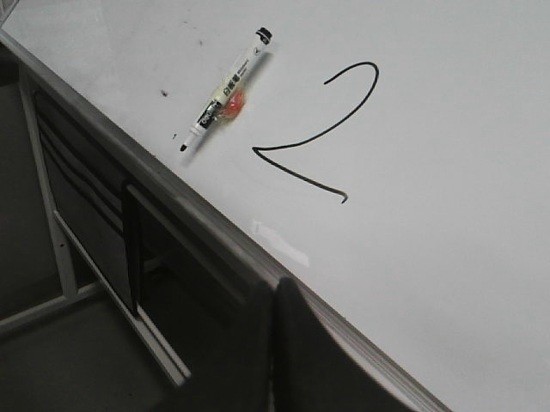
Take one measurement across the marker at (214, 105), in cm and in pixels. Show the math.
True size ≈ 13.7 cm
Edge pixels: (182, 150), (268, 30)
Size in the image = √((268 - 182)² + (150 - 30)²) = 148 px
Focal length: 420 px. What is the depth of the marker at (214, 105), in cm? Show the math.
Depth = focal length · true size / size in the image = 420 · 13.7 / 148 = 38.9 cm
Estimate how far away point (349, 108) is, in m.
0.342
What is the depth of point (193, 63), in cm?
46.2
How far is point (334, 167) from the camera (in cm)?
33.0
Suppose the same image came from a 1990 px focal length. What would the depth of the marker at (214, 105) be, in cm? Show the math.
Depth = focal length · true size / size in the image = 1990 · 13.7 / 148 = 184.2 cm
